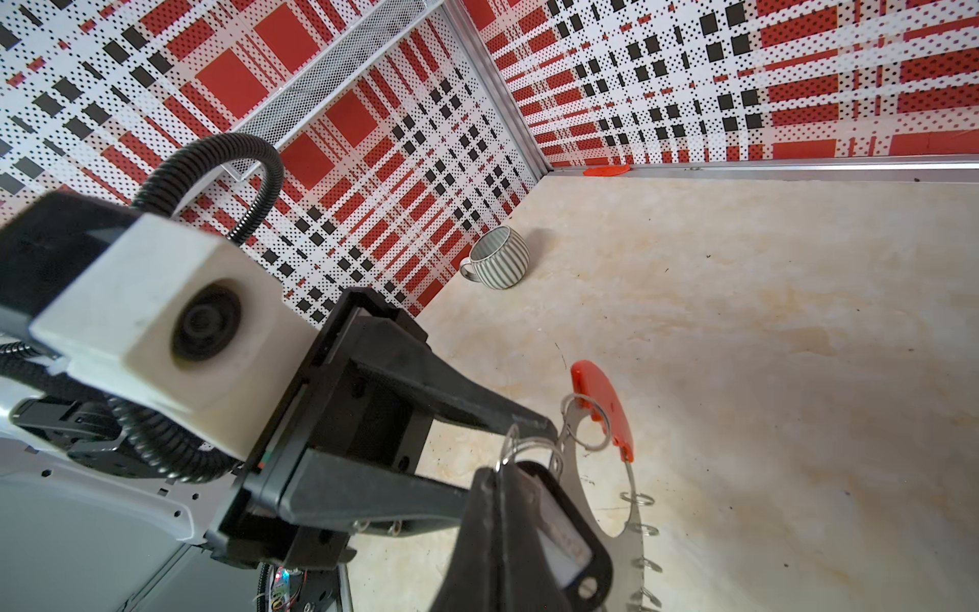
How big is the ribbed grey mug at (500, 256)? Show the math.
True size ≈ 10.0 cm
Endpoints: (481, 282), (518, 234)
Size in pixels = √((518 − 481)² + (282 − 234)²) = 61 px
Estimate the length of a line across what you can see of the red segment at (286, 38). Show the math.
True size ≈ 6.4 cm
Endpoints: (272, 50), (302, 26)
Size in pixels = √((302 − 272)² + (50 − 26)²) = 38 px
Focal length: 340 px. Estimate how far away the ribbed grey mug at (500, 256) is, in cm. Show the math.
Depth = focal length × true size ÷ size in pixels = 340 × 10.0 ÷ 61 = 55.7 cm
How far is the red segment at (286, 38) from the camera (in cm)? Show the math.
Depth = focal length × true size ÷ size in pixels = 340 × 6.4 ÷ 38 = 57.3 cm
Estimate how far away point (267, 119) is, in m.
0.565
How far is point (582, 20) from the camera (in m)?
0.533
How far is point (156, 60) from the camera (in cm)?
51.1
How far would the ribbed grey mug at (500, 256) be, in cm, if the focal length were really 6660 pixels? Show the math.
Depth = focal length × true size ÷ size in pixels = 6660 × 10.0 ÷ 61 = 1091.8 cm
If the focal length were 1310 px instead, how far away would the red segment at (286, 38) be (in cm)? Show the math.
Depth = focal length × true size ÷ size in pixels = 1310 × 6.4 ÷ 38 = 220.6 cm
